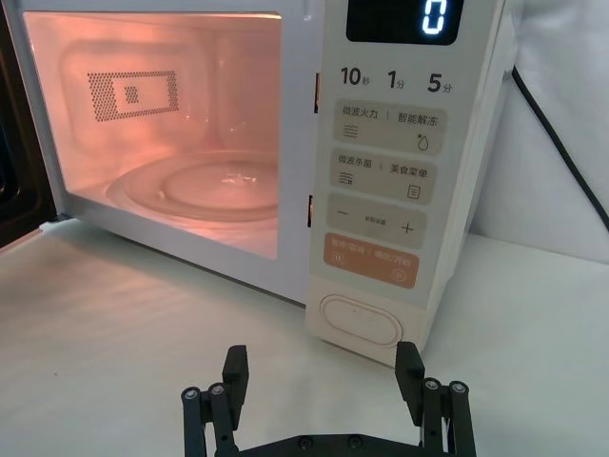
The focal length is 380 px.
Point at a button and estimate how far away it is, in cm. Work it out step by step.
Position in the image: (358, 319)
Edge pixels: (321, 305), (402, 336)
Size in pixels = sqrt((402 - 321)**2 + (336 - 305)**2) = 87 px
Real size ~ 5.7 cm
Distance from the camera = focal length * real size / size in pixels = 380 * 5.7 / 87 = 24.9 cm
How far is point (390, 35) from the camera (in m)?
0.177
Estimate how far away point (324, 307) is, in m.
0.259
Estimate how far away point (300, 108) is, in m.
0.214
